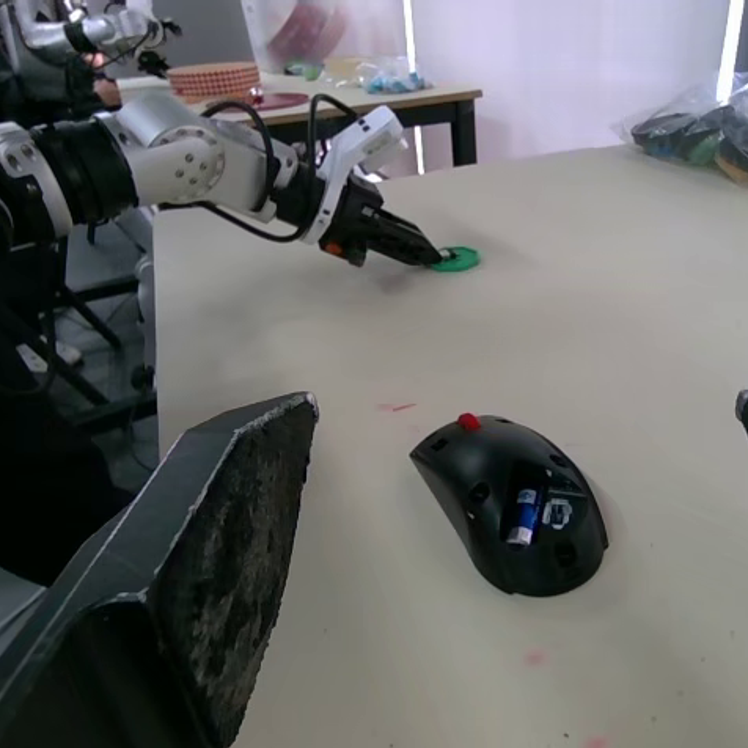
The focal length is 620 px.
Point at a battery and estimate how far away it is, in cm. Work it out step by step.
Location: (528, 503)
Edge pixels: (518, 544), (532, 489)
Apparent span = sqrt((532 - 518)^2 + (544 - 489)^2) = 57 px
True span: about 2.4 cm
Depth = focal length * true span / apparent span = 620 * 2.4 / 57 = 26.1 cm
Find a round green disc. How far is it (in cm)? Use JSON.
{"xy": [462, 260], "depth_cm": 53.9}
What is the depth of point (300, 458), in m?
0.095
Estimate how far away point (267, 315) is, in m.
0.469
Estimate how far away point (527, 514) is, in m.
0.252
